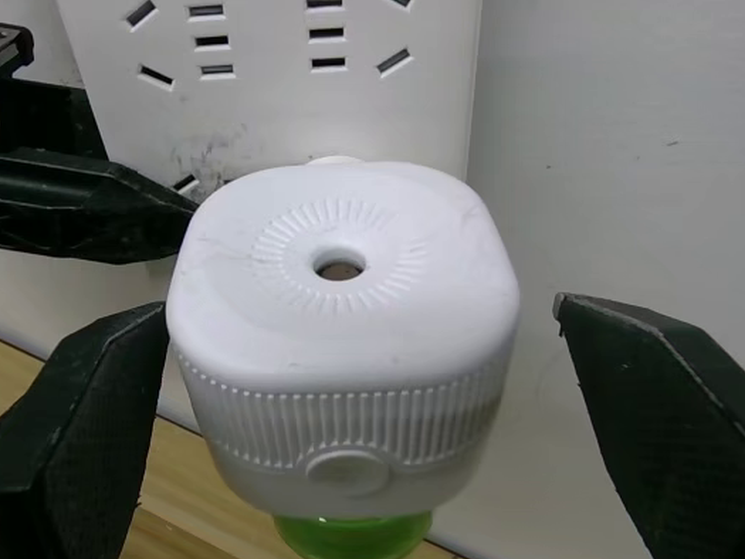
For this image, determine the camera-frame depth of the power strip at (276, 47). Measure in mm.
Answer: 114 mm
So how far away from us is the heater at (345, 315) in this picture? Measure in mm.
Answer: 83 mm
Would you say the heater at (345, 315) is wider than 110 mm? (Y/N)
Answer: N
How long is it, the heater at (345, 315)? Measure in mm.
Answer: 78 mm
